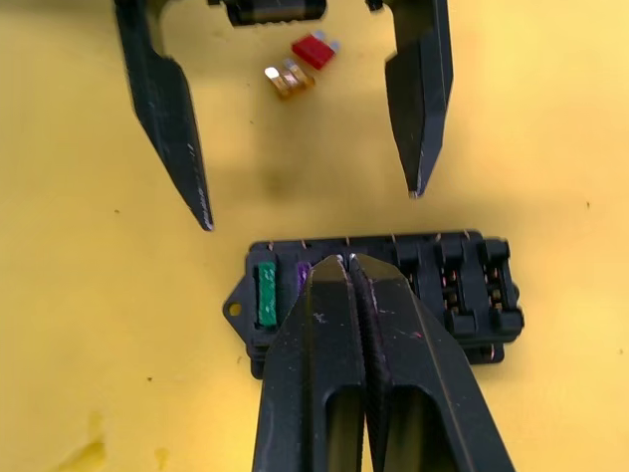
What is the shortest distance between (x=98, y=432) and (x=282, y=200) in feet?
0.37

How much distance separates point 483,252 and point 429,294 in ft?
0.08

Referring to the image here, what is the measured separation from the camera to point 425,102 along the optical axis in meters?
0.12

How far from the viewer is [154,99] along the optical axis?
0.11m

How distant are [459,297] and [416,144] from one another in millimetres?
53

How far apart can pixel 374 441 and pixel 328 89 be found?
0.16 m

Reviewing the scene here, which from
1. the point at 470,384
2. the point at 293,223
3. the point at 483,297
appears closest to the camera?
the point at 470,384

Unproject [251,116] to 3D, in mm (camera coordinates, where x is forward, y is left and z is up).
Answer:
(177, 29, 55)

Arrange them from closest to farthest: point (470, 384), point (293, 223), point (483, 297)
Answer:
1. point (470, 384)
2. point (483, 297)
3. point (293, 223)

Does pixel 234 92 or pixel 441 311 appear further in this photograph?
pixel 234 92

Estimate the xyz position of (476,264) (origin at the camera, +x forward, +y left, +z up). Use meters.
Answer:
(0.133, -0.056, -0.010)

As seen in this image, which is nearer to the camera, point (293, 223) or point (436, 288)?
point (436, 288)

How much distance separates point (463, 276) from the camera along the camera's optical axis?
0.13 m

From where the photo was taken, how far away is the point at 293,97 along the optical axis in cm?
17.9

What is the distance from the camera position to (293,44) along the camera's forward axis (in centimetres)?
18.1

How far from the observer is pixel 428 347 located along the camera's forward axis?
6.3 centimetres

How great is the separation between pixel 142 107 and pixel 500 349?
0.469 feet

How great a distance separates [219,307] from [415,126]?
9.9cm

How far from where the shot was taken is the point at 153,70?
112 mm

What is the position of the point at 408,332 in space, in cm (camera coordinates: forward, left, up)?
(6.5, -1.6, -1.6)

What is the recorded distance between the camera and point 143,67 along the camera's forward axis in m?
0.11

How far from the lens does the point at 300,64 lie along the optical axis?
18.4 cm
